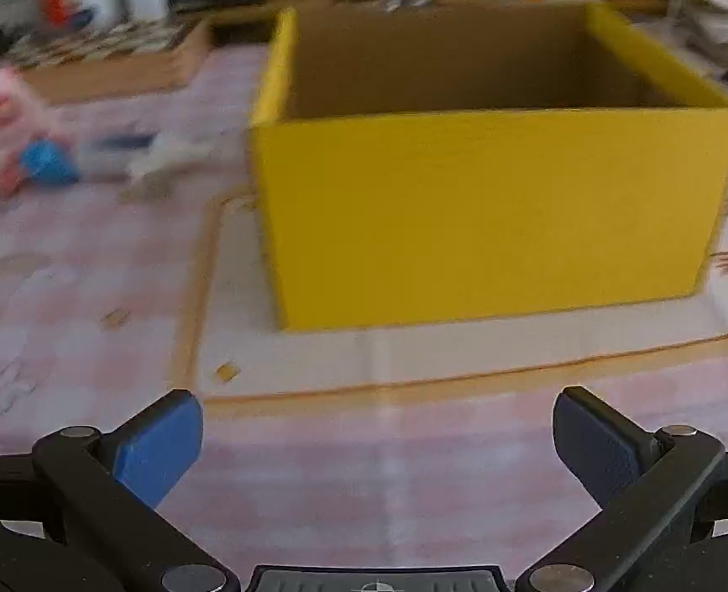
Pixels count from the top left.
Q1. Pixel (49,509) is how far from the camera?
A1. 76 mm

Q2. If I'm looking through this camera, how far away is pixel (665,125)?
A2. 255 mm

Q3. For this photo, is pixel (282,557) or pixel (706,119) closer to the camera?
A3. pixel (706,119)

Q4. Which sits further from the lens, pixel (254,67) or pixel (199,479)?
A4. pixel (254,67)

